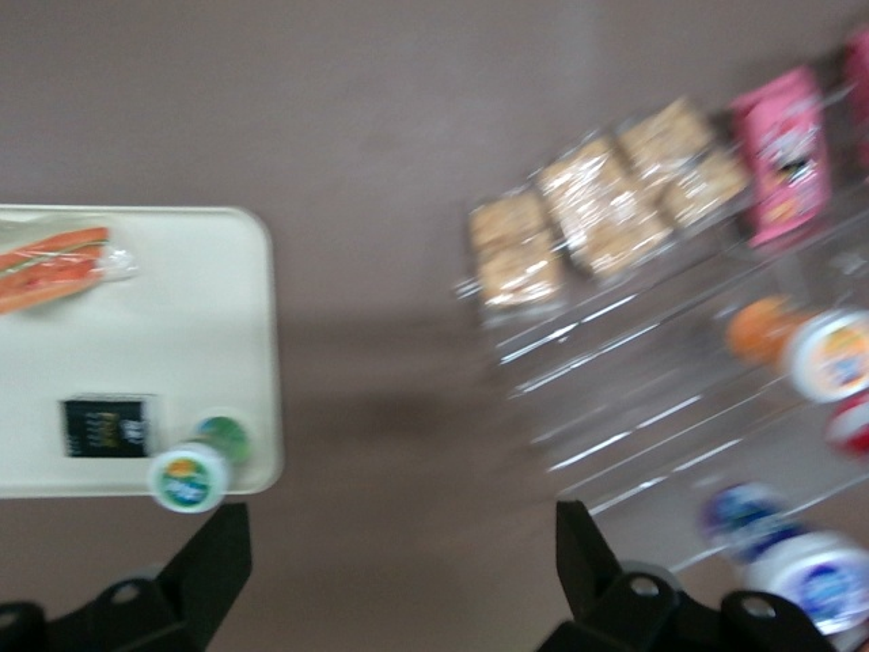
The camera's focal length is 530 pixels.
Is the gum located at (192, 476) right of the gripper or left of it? left
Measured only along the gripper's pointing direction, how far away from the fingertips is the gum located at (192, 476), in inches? 10
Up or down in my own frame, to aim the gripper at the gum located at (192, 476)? down
